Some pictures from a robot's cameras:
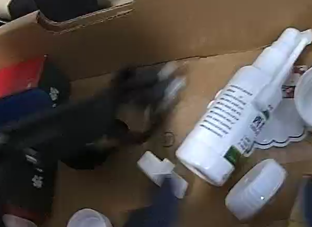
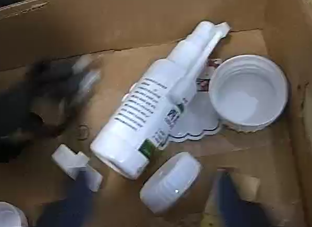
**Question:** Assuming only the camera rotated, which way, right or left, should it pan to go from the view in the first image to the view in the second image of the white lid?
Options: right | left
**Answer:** right

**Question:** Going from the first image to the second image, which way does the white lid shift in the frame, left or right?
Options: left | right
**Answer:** left

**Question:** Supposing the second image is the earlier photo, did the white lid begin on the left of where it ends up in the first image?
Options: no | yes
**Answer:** yes

